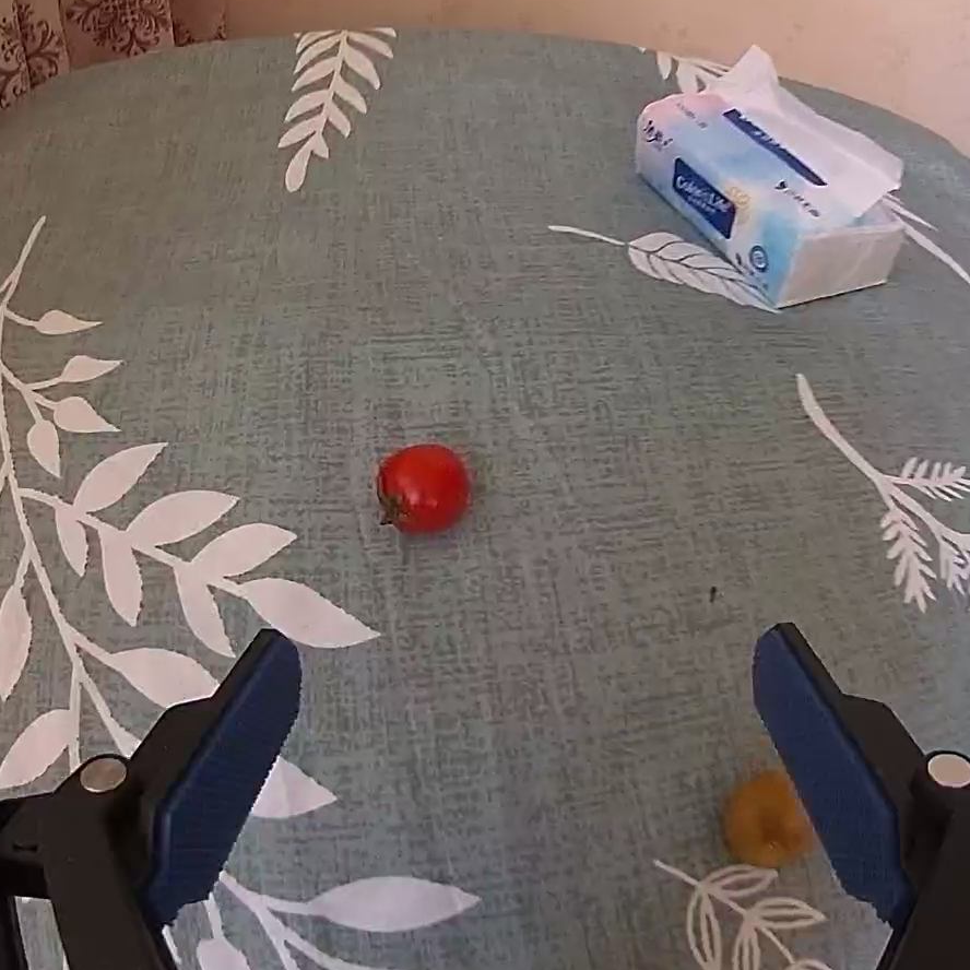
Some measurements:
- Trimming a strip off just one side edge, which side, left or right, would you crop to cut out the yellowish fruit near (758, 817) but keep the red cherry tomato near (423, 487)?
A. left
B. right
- B
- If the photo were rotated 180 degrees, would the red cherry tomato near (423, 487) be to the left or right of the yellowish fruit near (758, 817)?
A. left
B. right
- B
